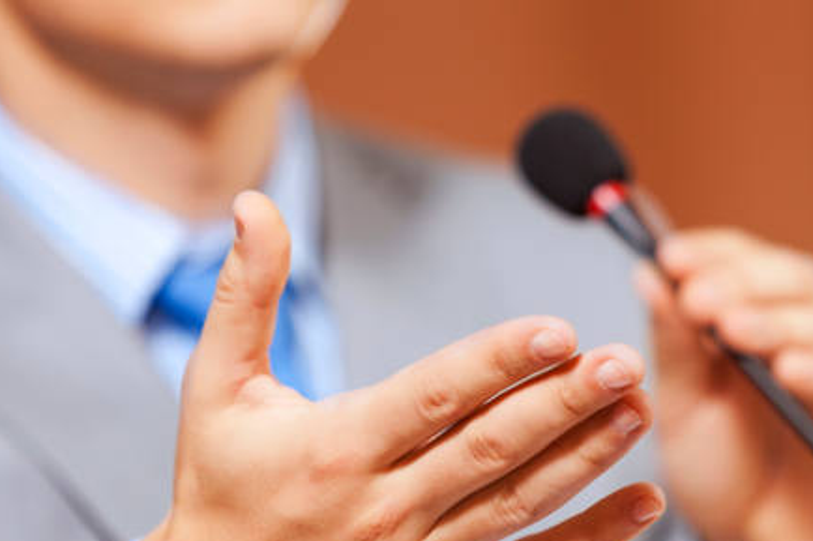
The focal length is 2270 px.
Distance, the tie knot seen at (193, 315) to the microphone seen at (607, 199)? I need it in m. Answer in a sentence.

The segment joining the tie knot seen at (193, 315) and the microphone seen at (607, 199) has a length of 0.190 m.

What's the distance from my viewpoint to the tie knot seen at (193, 315)? I need it in m. Answer in a sentence.

Measured from the camera, the tie knot seen at (193, 315) is 0.892 m away.

If I'm looking through this camera, how far away is the microphone seen at (607, 199)? I need it in m. Answer in a sentence.

The distance from the camera to the microphone seen at (607, 199) comes out to 0.801 m.

Distance of the surface at (143, 225) from camera < 0.5 m? Yes or no?

no

